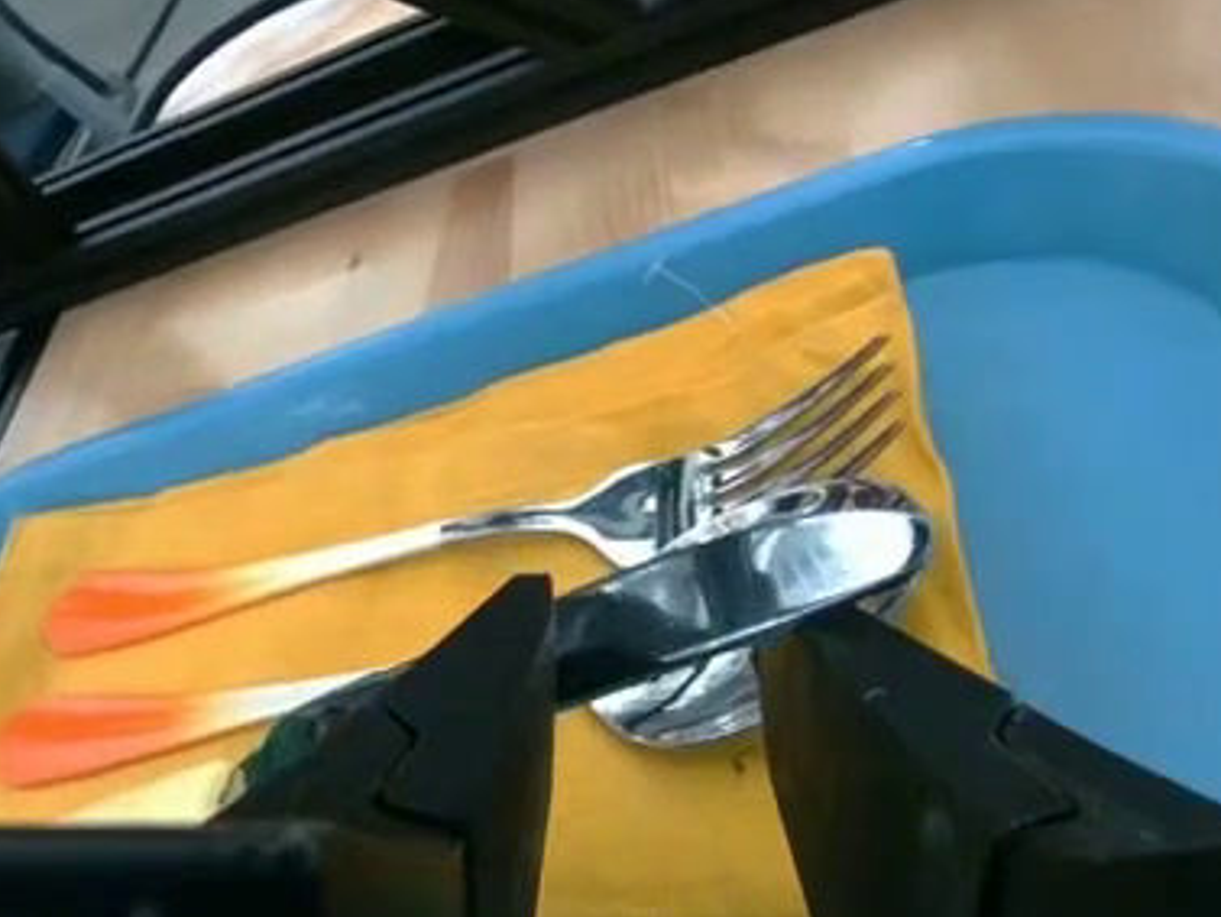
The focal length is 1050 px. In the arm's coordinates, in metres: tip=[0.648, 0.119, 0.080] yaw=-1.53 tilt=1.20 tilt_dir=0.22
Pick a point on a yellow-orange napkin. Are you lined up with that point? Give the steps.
Yellow-orange napkin: pixel (319, 494)
Spot straight below the gripper: (815, 863)
Gap right in the picture ≈ -0.093 m
Gap up in the picture ≈ 0.095 m
Picture right, in the arm's axes = (cos(yaw), sin(yaw)) = (cos(-1.53), sin(-1.53)) = (0.041, -0.999)
Picture up, in the arm's axes = (-sin(yaw), cos(yaw)) = (0.999, 0.041)
Move = gap right × picture right + gap up × picture up = -0.093 × (0.041, -0.999) + 0.095 × (0.999, 0.041) = (0.091, 0.097) m
New position = tip + move = (0.648, 0.119) + (0.091, 0.097) = (0.739, 0.216) m
Length of the move = √(0.091² + 0.097²) = 0.133 m
Lined up (within 0.02 m)? 0.133 ≥ 0.02, so no
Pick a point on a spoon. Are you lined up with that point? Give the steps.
Spoon: pixel (782, 575)
Spot straight below the gripper: (815, 863)
Gap right in the picture ≈ 0.016 m (measured in the arm's xy plane; from this camera angle, the point appears left of the landing spot)
Gap up in the picture ≈ -0.006 m (measured in the arm's xy plane; from this camera angle, the point appears above the landing spot)
Picture right, in the arm's axes = (cos(yaw), sin(yaw)) = (cos(-1.53), sin(-1.53)) = (0.041, -0.999)
Picture up, in the arm's axes = (-sin(yaw), cos(yaw)) = (0.999, 0.041)
Move = gap right × picture right + gap up × picture up = 0.016 × (0.041, -0.999) + (-0.006) × (0.999, 0.041) = (-0.005, -0.016) m
New position = tip + move = (0.648, 0.119) + (-0.005, -0.016) = (0.643, 0.103) m
Length of the move = √((-0.005)² + (-0.016)²) = 0.017 m
Lined up (within 0.02 m)? 0.017 < 0.02, so yes
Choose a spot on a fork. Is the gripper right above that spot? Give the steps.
Fork: pixel (578, 520)
Spot straight below the gripper: (815, 863)
Gap right in the picture ≈ -0.031 m
Gap up in the picture ≈ 0.067 m
Picture right, in the arm's axes = (cos(yaw), sin(yaw)) = (cos(-1.53), sin(-1.53)) = (0.041, -0.999)
Picture up, in the arm's axes = (-sin(yaw), cos(yaw)) = (0.999, 0.041)
Move = gap right × picture right + gap up × picture up = -0.031 × (0.041, -0.999) + 0.067 × (0.999, 0.041) = (0.066, 0.034) m
New position = tip + move = (0.648, 0.119) + (0.066, 0.034) = (0.714, 0.153) m
Length of the move = √(0.066² + 0.034²) = 0.074 m
Lined up (within 0.02 m)? 0.074 ≥ 0.02, so no
